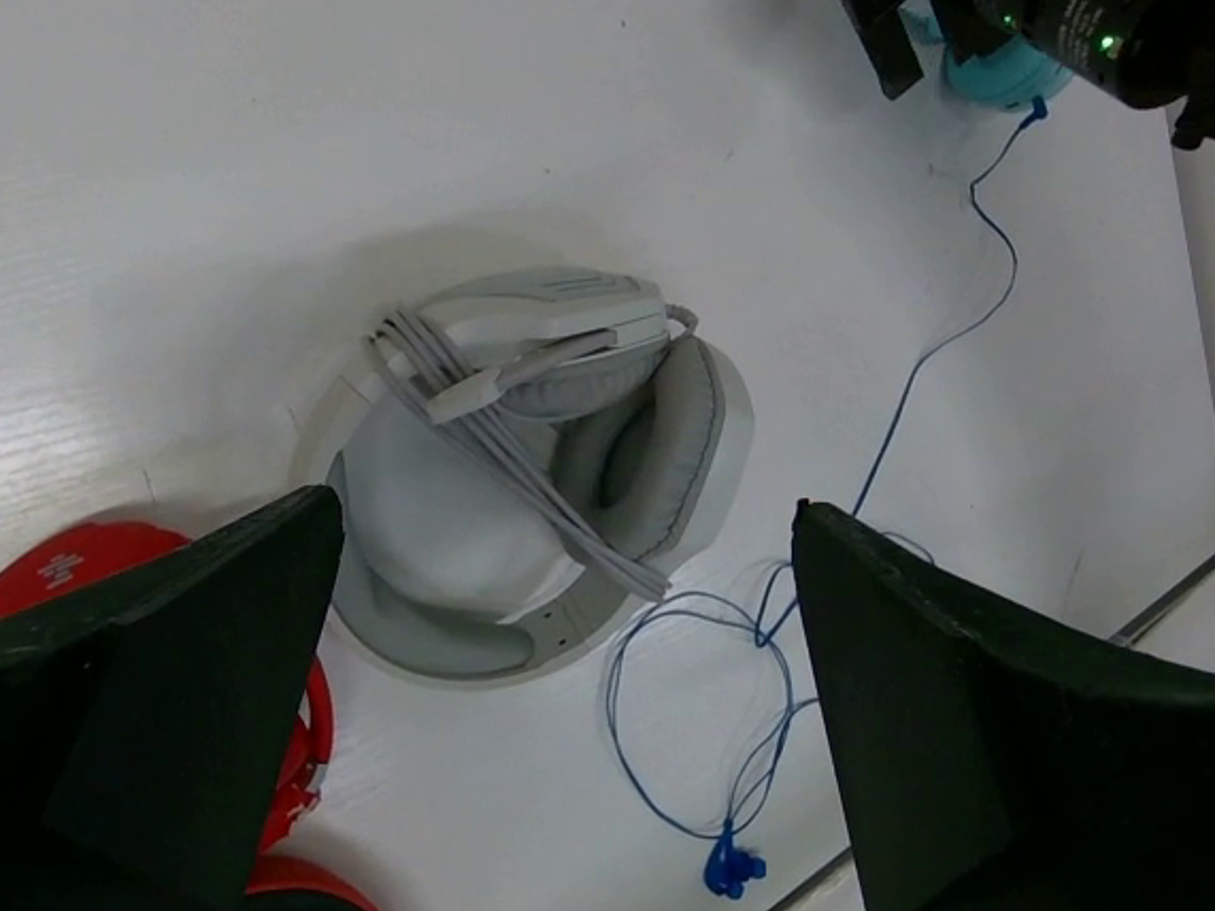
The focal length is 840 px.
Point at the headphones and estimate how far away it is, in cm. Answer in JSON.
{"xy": [560, 360], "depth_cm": 32.9}
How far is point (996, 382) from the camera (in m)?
0.594
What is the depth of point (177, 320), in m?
0.351
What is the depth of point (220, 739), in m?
0.104
